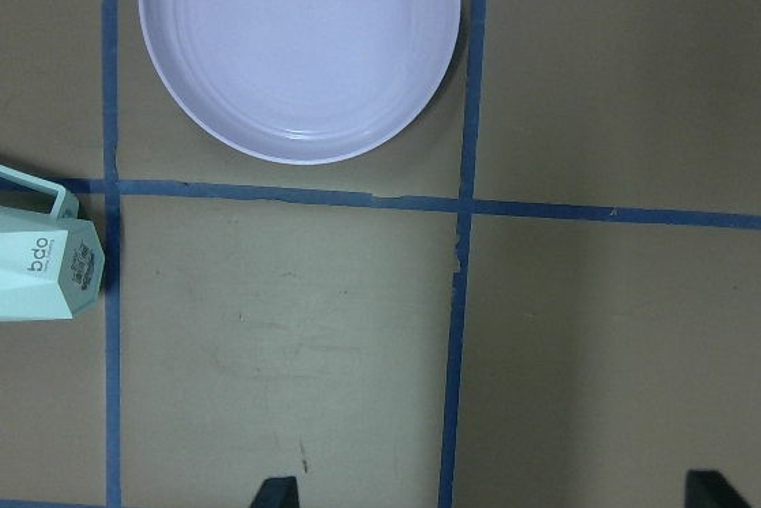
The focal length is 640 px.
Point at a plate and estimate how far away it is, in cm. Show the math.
Pixel: (304, 44)
Edge pixels: (147, 47), (454, 47)
Size in the image = 454 − 147 = 307 px
True size ≈ 19.4 cm
Depth = focal length × true size / size in the image = 640 × 19.4 / 307 = 40.4 cm
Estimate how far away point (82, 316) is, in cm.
45.3
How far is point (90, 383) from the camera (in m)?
0.461
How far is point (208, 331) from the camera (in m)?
0.455
